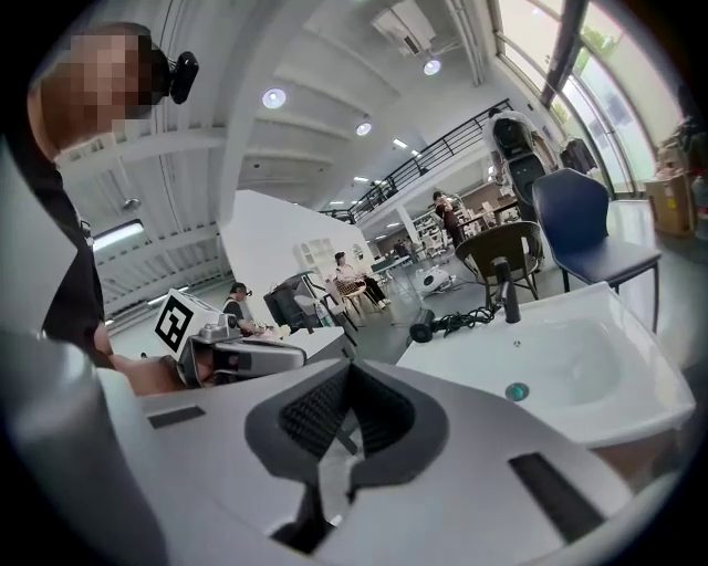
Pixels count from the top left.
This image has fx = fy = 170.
distance camera to the hair dryer seen at column 423, row 331 ... 0.48 m.
distance camera to the surface at column 478, row 344 ... 0.37 m.
distance camera to the surface at column 249, row 297 ... 2.32 m.
distance camera to the surface at column 381, row 324 ... 2.08 m.
distance camera to the surface at column 446, row 322 ... 0.46 m.
distance camera to the surface at column 278, row 304 ... 2.31 m.
farther from viewpoint the surface at column 344, row 258 vs the surface at column 377, row 301 ... The surface at column 344, row 258.
